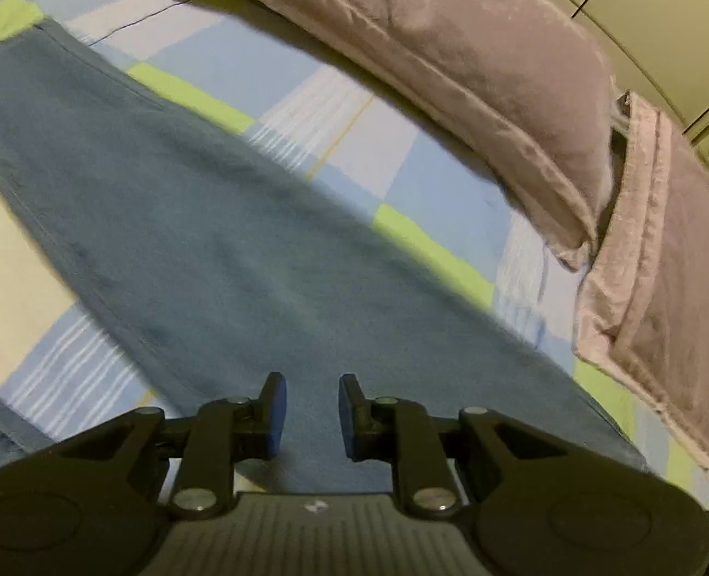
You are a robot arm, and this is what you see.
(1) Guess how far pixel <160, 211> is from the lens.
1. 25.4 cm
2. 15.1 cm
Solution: 1. 25.4 cm
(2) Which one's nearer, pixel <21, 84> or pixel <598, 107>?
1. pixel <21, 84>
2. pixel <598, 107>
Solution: 1. pixel <21, 84>
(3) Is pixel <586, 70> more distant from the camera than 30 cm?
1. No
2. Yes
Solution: 2. Yes
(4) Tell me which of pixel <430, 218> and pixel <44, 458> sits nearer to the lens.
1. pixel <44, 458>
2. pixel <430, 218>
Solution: 1. pixel <44, 458>
